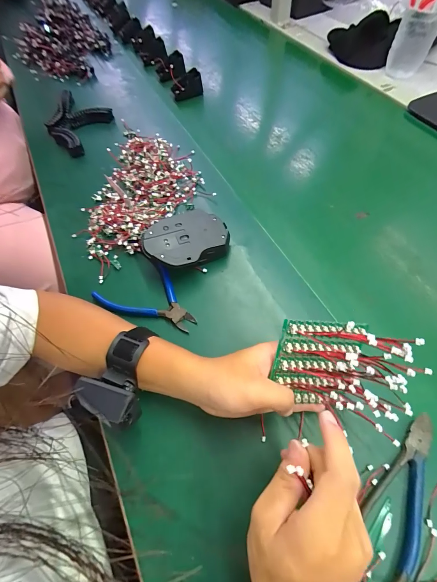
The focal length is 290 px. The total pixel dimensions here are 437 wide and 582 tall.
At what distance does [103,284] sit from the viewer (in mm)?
406

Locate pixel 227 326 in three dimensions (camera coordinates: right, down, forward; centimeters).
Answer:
(1.1, 4.5, 36.3)

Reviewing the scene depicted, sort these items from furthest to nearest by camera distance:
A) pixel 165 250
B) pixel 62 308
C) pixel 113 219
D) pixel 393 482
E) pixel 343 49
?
pixel 343 49
pixel 113 219
pixel 165 250
pixel 62 308
pixel 393 482

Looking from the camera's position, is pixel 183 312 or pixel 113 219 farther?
pixel 113 219

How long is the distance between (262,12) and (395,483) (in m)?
1.218

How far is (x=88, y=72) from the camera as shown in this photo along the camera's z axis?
72.0 centimetres

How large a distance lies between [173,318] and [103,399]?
127mm

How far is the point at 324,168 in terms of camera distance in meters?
0.912

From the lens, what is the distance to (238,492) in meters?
0.303

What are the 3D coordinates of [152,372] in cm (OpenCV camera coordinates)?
(-6.5, 7.9, 27.7)

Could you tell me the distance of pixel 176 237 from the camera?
379 millimetres

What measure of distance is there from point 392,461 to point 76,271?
449 millimetres

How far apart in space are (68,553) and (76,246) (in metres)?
0.411

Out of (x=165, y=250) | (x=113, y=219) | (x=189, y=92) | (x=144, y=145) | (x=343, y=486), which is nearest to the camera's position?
(x=343, y=486)

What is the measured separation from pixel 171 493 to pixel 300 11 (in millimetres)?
1171

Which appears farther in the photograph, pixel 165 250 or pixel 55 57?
pixel 55 57

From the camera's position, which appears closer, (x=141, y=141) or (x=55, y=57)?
(x=141, y=141)

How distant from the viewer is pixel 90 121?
60.6 centimetres

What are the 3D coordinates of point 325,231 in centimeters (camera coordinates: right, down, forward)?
(32.9, -18.4, 90.0)

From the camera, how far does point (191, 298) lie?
15.06 inches

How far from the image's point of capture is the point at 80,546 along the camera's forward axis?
1.182 feet

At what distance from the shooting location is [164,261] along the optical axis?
363mm

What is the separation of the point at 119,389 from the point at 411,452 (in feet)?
0.917
